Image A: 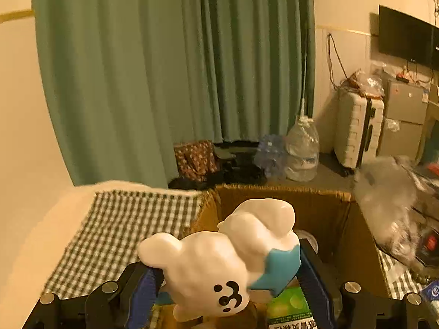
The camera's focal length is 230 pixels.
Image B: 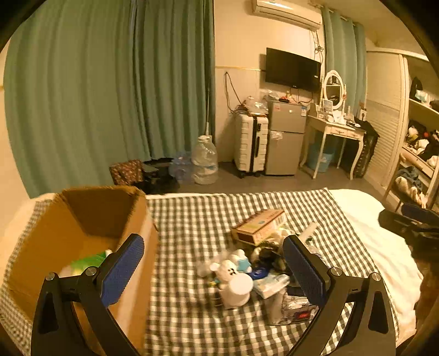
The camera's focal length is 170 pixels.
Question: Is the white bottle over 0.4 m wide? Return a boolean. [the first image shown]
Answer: False

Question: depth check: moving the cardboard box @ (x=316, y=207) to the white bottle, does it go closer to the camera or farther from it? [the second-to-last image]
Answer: Farther

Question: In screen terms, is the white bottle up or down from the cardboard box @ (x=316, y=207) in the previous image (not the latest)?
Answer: Up

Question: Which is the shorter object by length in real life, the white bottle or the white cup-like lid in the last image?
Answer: The white cup-like lid

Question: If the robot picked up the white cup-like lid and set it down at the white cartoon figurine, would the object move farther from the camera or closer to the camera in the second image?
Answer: Farther

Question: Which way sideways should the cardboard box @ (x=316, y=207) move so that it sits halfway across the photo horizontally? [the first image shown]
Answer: Left

